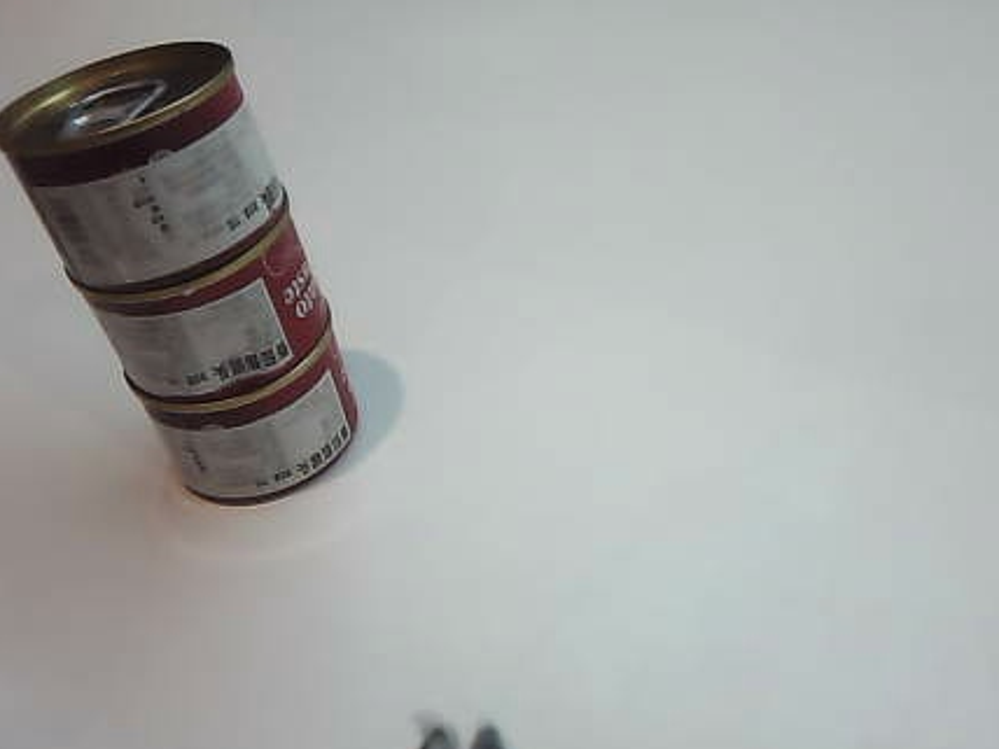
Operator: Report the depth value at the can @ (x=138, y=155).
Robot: Somewhere near 8.6 inches.
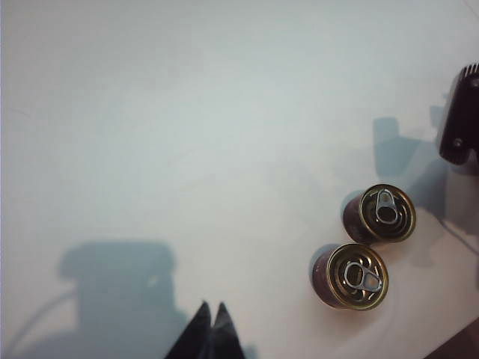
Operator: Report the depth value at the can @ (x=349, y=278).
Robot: Somewhere near 11.0 inches.
